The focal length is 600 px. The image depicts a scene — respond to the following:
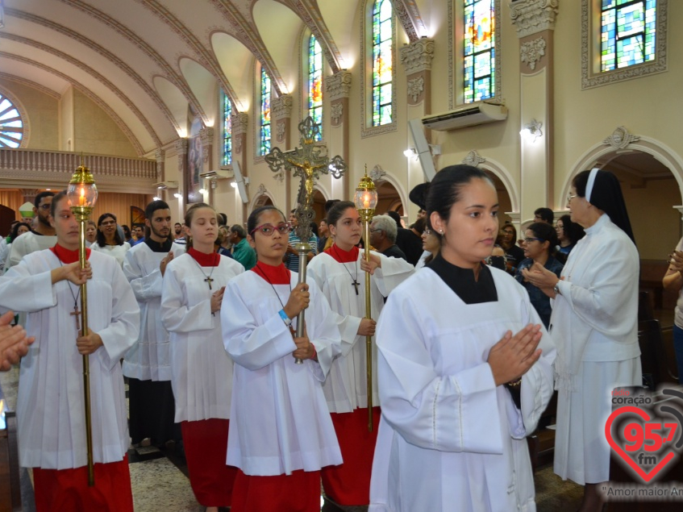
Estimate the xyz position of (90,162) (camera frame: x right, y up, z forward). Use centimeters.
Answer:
(-992, 370, 2374)

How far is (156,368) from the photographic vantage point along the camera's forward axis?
4862 mm

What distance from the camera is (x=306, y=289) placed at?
3004 mm

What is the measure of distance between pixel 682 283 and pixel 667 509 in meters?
1.86

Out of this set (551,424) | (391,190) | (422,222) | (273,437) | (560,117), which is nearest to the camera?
(273,437)

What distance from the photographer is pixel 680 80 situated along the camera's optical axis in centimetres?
895

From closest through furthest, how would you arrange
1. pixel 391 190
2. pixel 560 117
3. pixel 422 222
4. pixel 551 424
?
1. pixel 551 424
2. pixel 422 222
3. pixel 560 117
4. pixel 391 190

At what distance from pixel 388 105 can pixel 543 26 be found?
15.1 feet

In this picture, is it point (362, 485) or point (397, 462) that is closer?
point (397, 462)

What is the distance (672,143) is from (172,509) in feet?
28.6

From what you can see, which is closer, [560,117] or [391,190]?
[560,117]

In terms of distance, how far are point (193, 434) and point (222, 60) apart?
17311 millimetres

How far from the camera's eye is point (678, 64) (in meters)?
8.95

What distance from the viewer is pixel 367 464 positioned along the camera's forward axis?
3986mm

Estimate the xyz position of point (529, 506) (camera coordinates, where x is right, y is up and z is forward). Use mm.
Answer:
(658, -879, 2117)

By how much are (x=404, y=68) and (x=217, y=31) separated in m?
7.57

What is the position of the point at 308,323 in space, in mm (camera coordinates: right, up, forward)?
(-182, -373, 3319)

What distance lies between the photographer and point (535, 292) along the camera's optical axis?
4936mm

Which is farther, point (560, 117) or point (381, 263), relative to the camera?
point (560, 117)

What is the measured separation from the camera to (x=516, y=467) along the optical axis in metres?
2.11

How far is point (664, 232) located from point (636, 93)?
5447mm

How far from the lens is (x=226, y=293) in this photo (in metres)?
3.18

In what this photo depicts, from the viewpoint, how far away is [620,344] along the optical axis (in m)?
3.24
